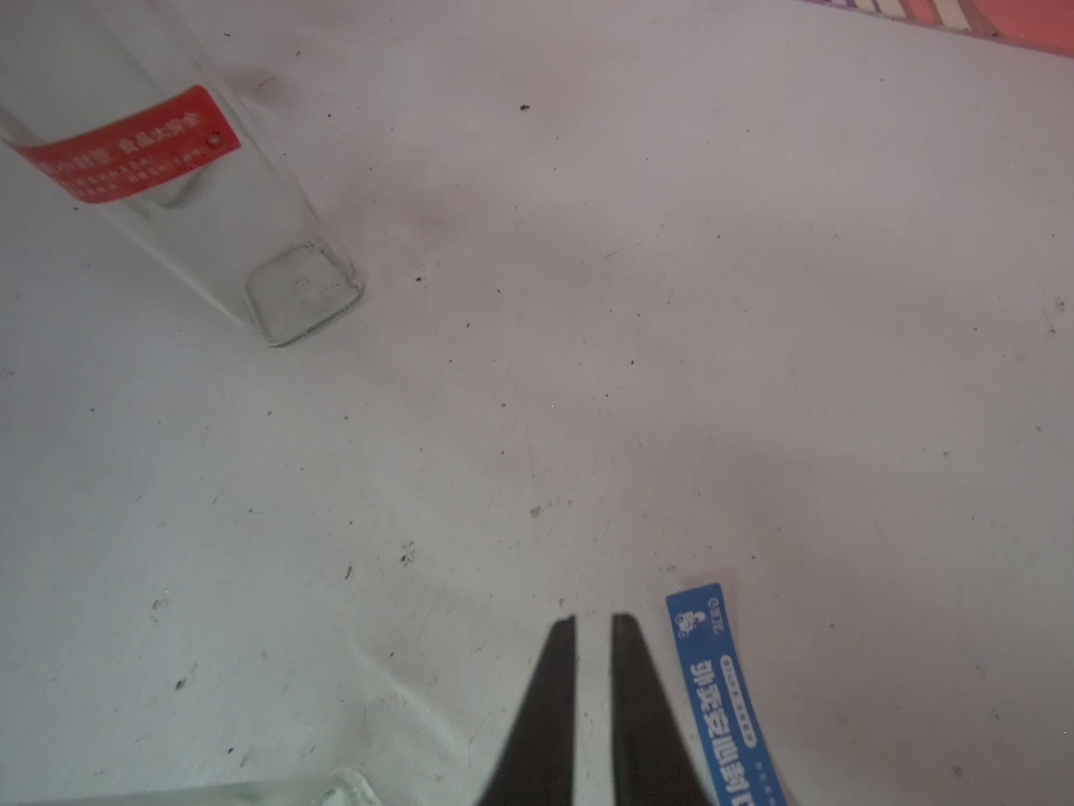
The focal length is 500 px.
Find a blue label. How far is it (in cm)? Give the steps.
Pixel: (718, 687)
Edge pixels: (692, 710), (748, 694)
Size in pixels = √((748 − 692)² + (710 − 694)²) = 58 px
Real size ≈ 2.1 cm
Depth = focal length × real size / size in pixels = 500 × 2.1 / 58 = 18.1 cm
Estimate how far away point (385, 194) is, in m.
0.284
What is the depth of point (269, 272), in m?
0.217
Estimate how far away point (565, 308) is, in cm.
24.8
